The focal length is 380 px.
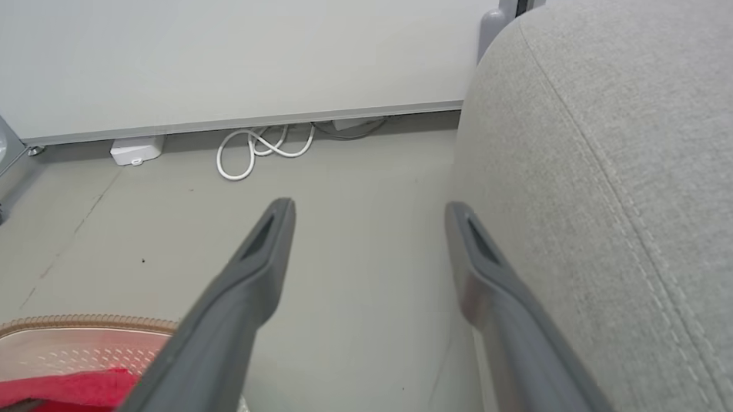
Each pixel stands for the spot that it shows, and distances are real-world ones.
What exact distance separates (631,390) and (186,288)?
56.1 cm

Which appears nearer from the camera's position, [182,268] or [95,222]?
[182,268]

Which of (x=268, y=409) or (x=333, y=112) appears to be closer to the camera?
(x=268, y=409)

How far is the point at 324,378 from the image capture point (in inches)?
17.87

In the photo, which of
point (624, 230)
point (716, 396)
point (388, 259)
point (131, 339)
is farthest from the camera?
point (388, 259)

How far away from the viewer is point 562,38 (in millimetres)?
270

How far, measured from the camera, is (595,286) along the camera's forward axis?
16.2 cm

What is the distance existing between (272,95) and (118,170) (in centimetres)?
37.5

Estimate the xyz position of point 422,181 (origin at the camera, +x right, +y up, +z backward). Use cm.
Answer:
(9.9, 4.5, -66.9)

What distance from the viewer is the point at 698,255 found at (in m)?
0.137

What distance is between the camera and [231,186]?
0.705m

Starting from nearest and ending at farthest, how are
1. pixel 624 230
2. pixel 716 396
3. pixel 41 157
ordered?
pixel 716 396 < pixel 624 230 < pixel 41 157

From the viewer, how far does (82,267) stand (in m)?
0.602

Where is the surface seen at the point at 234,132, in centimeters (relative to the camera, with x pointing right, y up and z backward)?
(-29.0, 16.1, -82.0)

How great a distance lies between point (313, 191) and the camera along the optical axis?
67.6 cm

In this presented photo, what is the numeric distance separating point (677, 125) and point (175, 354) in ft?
0.741

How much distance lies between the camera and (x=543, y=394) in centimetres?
5.8

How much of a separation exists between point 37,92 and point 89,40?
176 mm

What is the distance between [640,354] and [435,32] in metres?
0.575

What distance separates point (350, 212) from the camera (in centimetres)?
63.4

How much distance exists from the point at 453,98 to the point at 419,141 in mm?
106

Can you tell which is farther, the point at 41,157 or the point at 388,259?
the point at 41,157

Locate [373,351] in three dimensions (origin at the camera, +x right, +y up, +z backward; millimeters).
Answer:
(9, -180, -470)
